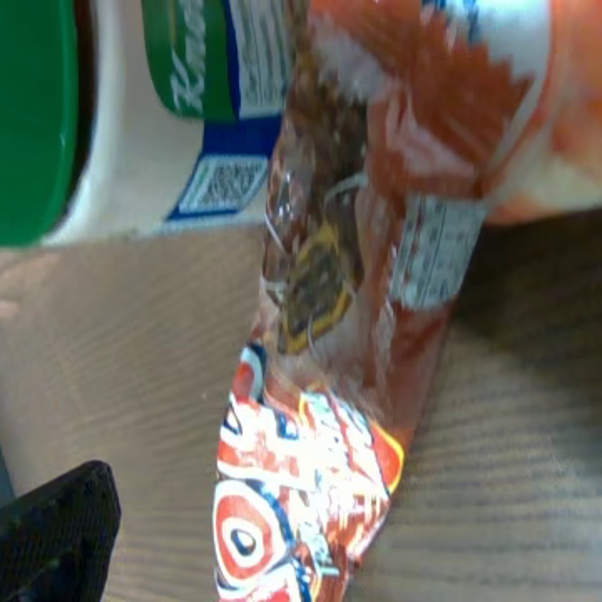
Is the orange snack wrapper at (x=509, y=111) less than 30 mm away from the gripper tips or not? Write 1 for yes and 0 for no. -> 0
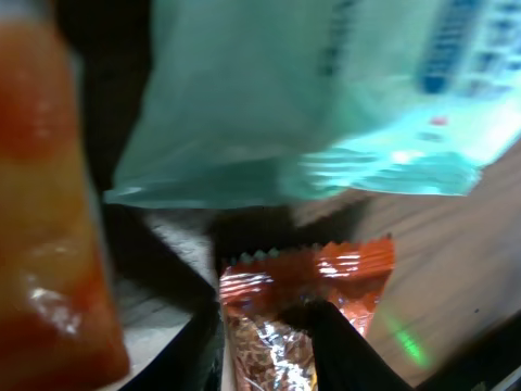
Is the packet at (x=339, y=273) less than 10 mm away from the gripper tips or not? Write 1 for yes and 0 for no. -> 0
